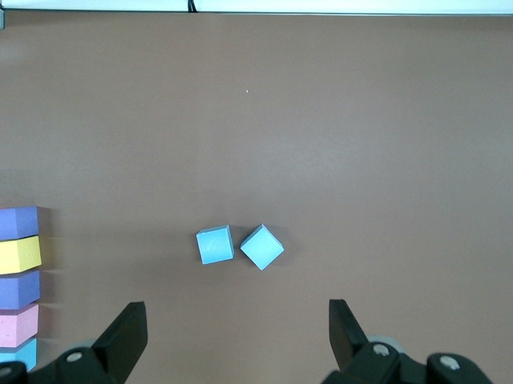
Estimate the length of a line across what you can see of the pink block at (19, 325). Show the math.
Physical size ≈ 6.7 cm
Edge pixels: (19, 310), (19, 344)
Apparent size = 344 - 310 = 34 px
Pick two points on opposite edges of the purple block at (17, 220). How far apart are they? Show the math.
Physical size ≈ 6.1 cm
Edge pixels: (17, 207), (19, 238)
Apparent size = √((19 - 17)² + (238 - 207)²) = 31 px
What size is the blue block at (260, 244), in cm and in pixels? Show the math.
Physical size ≈ 6.4 cm
Edge pixels: (251, 235), (273, 259)
Apparent size = √((273 - 251)² + (259 - 235)²) = 33 px
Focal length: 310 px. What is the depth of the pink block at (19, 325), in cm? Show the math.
Distance = focal length × physical size / apparent size = 310 × 6.7 / 34 = 61.1 cm
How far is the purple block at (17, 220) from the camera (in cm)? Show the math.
Distance = focal length × physical size / apparent size = 310 × 6.1 / 31 = 61.0 cm
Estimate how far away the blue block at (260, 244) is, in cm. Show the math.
Distance = focal length × physical size / apparent size = 310 × 6.4 / 33 = 60.1 cm
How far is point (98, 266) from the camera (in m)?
0.655
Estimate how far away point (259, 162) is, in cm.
64.7
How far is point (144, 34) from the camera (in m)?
0.639
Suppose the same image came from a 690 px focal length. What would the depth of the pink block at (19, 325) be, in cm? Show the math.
Distance = focal length × physical size / apparent size = 690 × 6.7 / 34 = 136.0 cm
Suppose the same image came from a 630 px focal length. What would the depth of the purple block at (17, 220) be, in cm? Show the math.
Distance = focal length × physical size / apparent size = 630 × 6.1 / 31 = 124.0 cm
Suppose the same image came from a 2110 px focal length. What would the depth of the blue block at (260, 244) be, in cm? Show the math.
Distance = focal length × physical size / apparent size = 2110 × 6.4 / 33 = 409.2 cm
